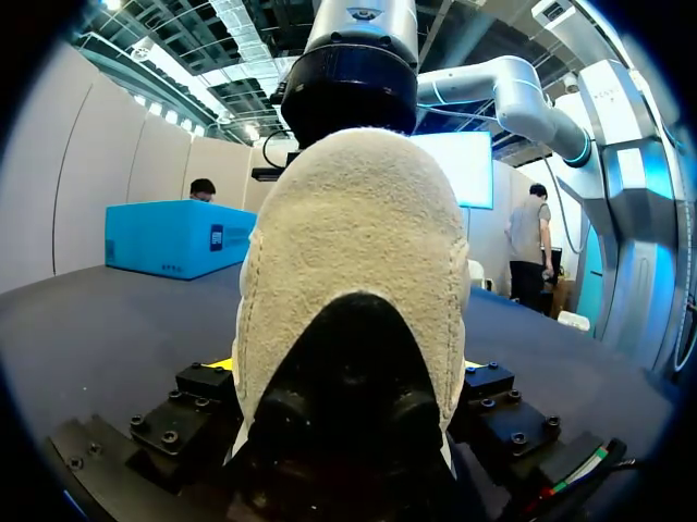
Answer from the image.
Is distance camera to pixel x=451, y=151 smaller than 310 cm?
yep
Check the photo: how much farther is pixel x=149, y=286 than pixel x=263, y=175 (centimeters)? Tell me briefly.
Roughly 12.2 cm.
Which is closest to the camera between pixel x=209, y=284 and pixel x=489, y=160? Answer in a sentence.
It's pixel x=209, y=284.
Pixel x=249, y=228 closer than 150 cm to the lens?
yep
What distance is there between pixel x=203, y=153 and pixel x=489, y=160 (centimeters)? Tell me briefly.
Approximately 280.1 cm.
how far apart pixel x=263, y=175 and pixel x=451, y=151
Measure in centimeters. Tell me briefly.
Around 191.5 cm, point to point.
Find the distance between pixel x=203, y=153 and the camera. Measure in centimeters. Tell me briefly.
Roughly 198.3 cm from the viewpoint.
